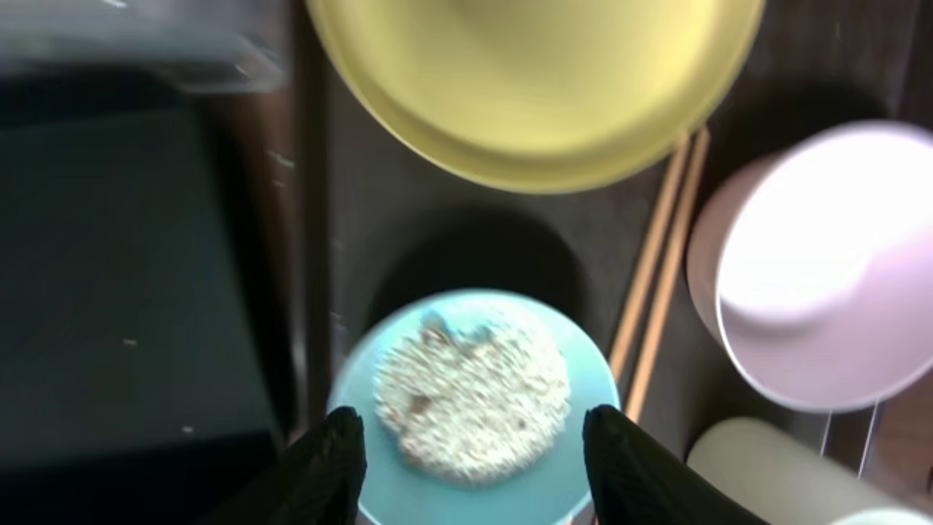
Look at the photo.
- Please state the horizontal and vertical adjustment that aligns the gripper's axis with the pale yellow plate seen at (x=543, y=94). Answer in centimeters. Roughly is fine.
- Right 3 cm, up 5 cm
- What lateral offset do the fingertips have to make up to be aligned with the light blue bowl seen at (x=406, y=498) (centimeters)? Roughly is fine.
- Left 3 cm
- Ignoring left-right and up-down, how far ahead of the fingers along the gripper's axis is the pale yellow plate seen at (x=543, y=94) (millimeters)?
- 153 mm
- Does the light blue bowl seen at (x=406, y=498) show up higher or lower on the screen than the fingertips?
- Lower
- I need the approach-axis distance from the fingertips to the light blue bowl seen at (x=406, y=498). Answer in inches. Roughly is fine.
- 3 in
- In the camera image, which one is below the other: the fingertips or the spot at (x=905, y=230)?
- The fingertips
